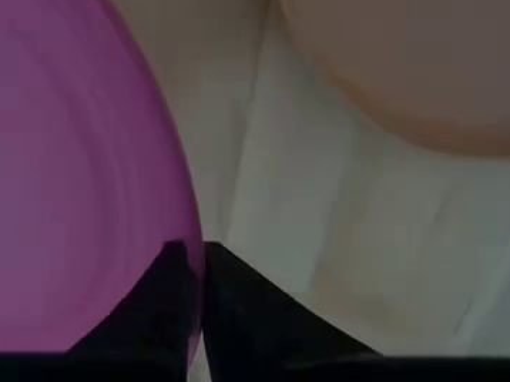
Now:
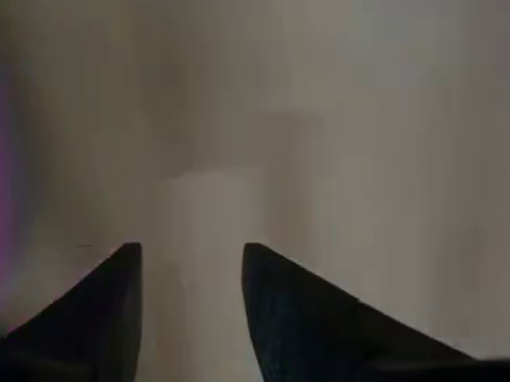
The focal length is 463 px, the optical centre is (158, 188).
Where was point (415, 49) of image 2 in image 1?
out of view
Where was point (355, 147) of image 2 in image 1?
out of view
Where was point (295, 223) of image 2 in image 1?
out of view
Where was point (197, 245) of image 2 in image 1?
out of view
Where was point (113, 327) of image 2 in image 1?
on the gripper
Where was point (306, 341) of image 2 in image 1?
on the gripper
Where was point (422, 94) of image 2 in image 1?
out of view
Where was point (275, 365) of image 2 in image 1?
on the gripper
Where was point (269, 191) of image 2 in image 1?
out of view
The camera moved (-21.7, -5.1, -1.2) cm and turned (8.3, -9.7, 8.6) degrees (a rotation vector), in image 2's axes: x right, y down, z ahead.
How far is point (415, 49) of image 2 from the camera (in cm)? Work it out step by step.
Same point in image 1: out of view, so can't triangulate
Depth ≈ 18.5 cm
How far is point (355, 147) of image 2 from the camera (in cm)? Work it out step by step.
Same point in image 1: out of view, so can't triangulate
Depth ≈ 20.3 cm
